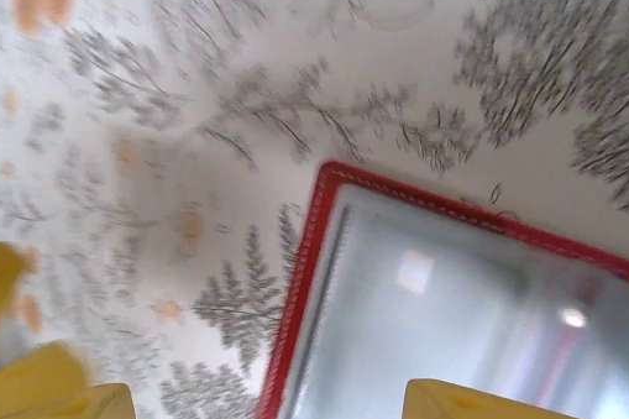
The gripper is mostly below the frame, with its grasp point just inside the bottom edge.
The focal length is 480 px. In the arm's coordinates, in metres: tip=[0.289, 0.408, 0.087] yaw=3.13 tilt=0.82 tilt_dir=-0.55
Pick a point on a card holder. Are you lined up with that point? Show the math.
Card holder: pixel (446, 294)
Where the gripper would land if lowered straight down: (422, 327)
Offset right in the image ≈ 0.007 m
Offset up in the image ≈ 0.011 m
Image right, in the arm's axes = (cos(yaw), sin(yaw)) = (cos(3.13), sin(3.13)) = (-1.000, 0.012)
Image up, in the arm's axes = (-sin(yaw), cos(yaw)) = (-0.012, -1.000)
Move = offset right * image right + offset up * image up = 0.007 * (-1.000, 0.012) + 0.011 * (-0.012, -1.000) = (-0.007, -0.011) m
Target = tip + move = (0.289, 0.408) + (-0.007, -0.011) = (0.282, 0.397) m
Distance to move = sqrt((-0.007)^2 + (-0.011)^2) = 0.013 m
Lined up (within 0.02 m)? 0.013 < 0.02, so yes
